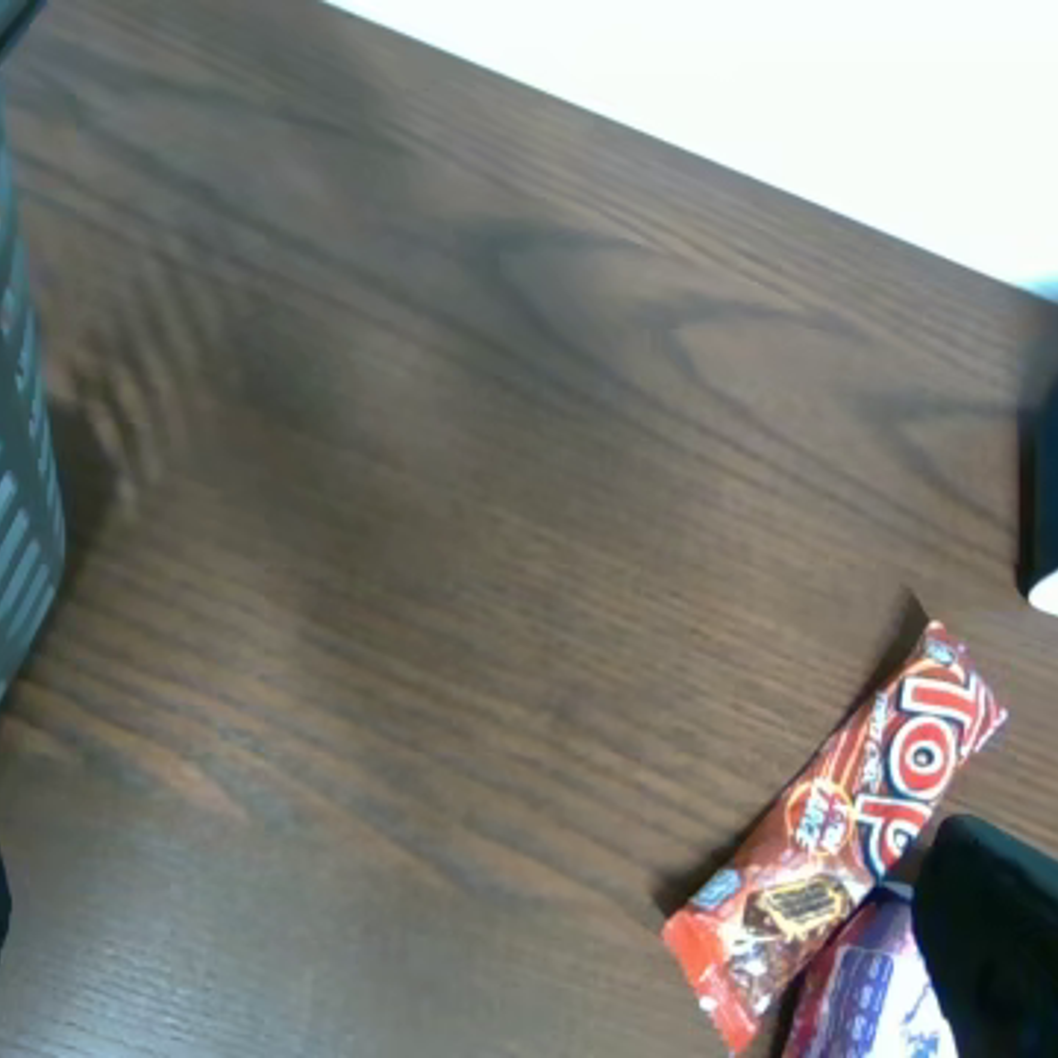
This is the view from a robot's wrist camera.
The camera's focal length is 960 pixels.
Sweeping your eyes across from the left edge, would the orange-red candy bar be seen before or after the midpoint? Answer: after
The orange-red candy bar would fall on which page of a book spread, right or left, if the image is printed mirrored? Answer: left
